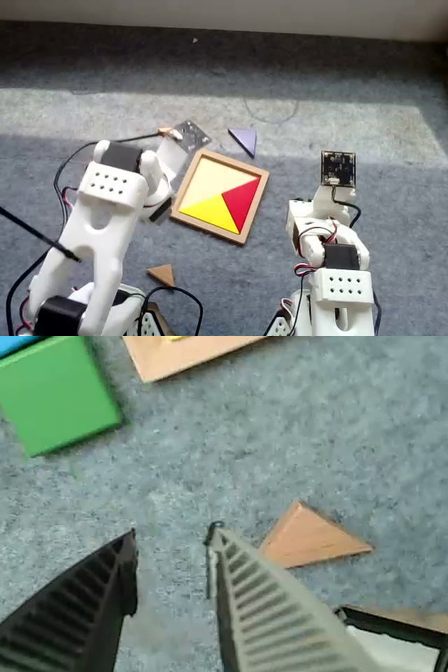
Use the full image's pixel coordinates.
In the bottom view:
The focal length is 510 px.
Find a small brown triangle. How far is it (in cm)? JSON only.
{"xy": [310, 536], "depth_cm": 18.6}
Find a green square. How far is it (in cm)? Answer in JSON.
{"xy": [52, 388], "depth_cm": 16.7}
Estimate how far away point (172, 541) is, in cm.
19.9
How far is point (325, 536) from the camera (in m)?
0.186
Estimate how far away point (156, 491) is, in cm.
19.1
